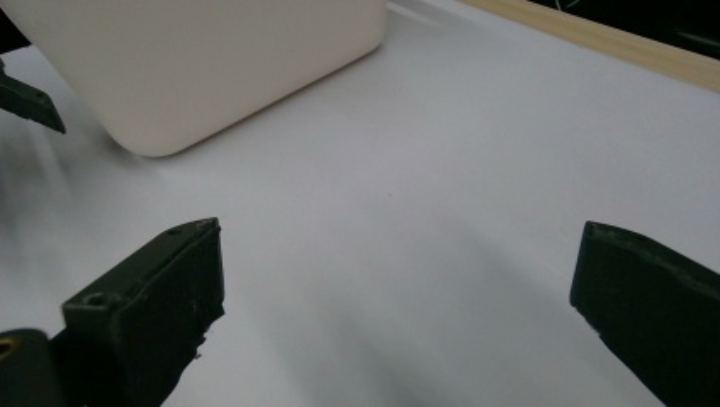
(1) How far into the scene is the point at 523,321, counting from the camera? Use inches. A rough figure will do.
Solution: 7
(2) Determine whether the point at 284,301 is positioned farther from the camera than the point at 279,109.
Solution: no
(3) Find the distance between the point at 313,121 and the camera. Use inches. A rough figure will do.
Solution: 11
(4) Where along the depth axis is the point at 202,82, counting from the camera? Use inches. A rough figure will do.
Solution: 9
